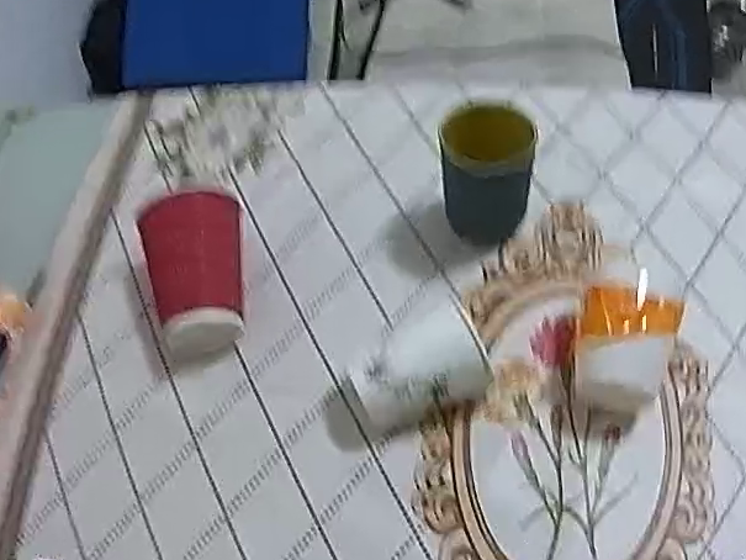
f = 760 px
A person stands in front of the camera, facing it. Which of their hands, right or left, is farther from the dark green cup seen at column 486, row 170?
Right.
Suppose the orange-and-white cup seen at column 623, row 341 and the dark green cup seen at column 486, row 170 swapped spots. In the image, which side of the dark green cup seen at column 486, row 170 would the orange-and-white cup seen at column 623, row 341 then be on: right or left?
Left.
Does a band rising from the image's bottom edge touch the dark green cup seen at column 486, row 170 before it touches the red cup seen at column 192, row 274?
No.
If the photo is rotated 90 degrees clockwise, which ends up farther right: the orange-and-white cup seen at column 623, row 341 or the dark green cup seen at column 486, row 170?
The dark green cup.
